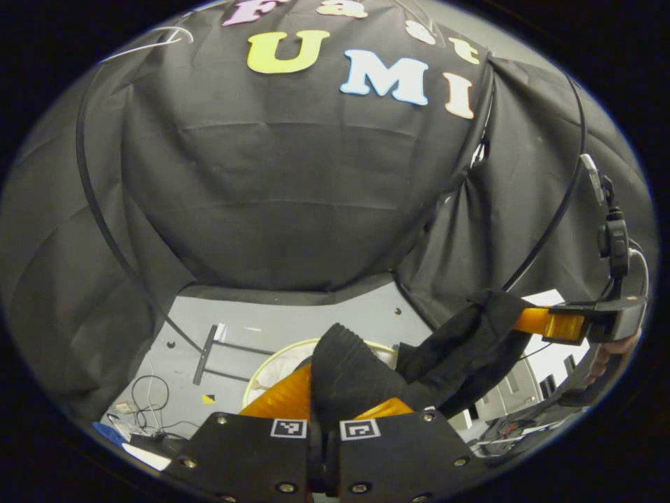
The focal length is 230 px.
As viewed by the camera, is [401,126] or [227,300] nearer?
[401,126]

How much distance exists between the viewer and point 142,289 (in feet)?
1.470

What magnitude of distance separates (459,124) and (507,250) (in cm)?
68.8

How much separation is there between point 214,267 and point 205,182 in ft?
1.622

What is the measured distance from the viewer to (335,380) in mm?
95

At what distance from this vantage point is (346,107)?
2.212ft

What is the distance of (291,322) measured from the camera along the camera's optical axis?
1000 mm

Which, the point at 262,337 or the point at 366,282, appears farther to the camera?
the point at 366,282

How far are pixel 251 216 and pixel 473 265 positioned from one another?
1095 millimetres

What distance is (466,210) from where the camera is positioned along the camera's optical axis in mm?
1036

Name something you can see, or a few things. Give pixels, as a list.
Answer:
- black knit garment (352, 370)
- bare white hanger (153, 40)

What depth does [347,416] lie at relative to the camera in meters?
0.071

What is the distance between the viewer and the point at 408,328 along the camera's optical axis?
105.7 centimetres

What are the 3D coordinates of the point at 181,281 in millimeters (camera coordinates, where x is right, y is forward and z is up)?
(-810, 971, -177)

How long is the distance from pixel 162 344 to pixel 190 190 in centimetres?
81.9

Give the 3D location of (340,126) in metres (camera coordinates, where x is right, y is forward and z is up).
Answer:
(0.029, 0.719, 0.532)

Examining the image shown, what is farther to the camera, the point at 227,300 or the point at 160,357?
the point at 227,300

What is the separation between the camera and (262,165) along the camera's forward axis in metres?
0.761
